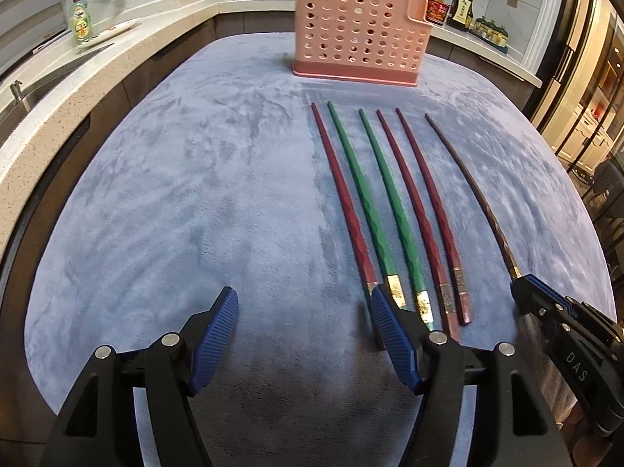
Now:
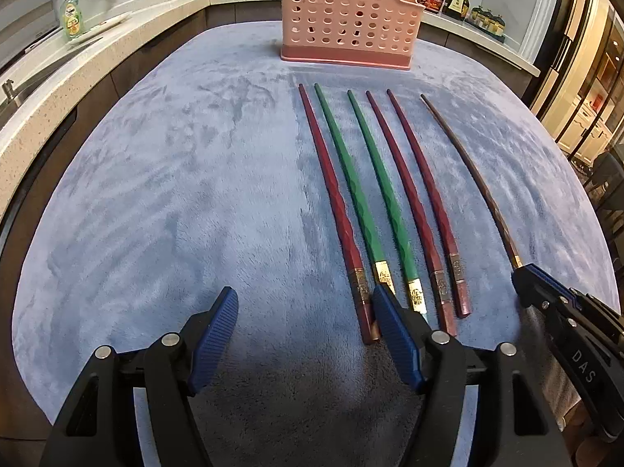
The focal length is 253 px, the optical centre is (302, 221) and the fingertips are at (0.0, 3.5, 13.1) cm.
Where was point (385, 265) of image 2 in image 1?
[396, 279]
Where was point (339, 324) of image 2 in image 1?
[355, 332]
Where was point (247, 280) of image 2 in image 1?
[271, 292]
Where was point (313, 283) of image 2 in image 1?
[331, 294]
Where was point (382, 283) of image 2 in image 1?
[394, 295]
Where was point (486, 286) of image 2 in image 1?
[487, 297]
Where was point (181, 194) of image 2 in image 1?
[203, 209]
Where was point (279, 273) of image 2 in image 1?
[300, 286]
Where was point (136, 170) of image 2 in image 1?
[156, 183]
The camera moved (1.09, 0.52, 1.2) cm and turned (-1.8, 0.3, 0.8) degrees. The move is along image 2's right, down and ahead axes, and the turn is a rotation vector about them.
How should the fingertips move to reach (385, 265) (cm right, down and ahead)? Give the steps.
In image 1: (396, 279)
Lens distortion: too large to triangulate
Depth ~ 12.9 cm
Right of the camera ~ 4.4 cm
Down from the camera ~ 2.3 cm
From the fingertips = (right, down, depth) - fingertips = (4.4, 2.3, 12.9) - (0.0, 3.5, 13.1) = (4.4, -1.2, -0.2) cm
Between the fingers? maybe
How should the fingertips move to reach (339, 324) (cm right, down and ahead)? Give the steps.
In image 1: (355, 332)
Lens distortion: too large to triangulate
Depth ~ 11.7 cm
Right of the camera ~ 1.8 cm
Down from the camera ~ 5.1 cm
From the fingertips = (right, down, depth) - fingertips = (1.8, 5.1, 11.7) - (0.0, 3.5, 13.1) = (1.8, 1.6, -1.4) cm
Between the fingers? maybe
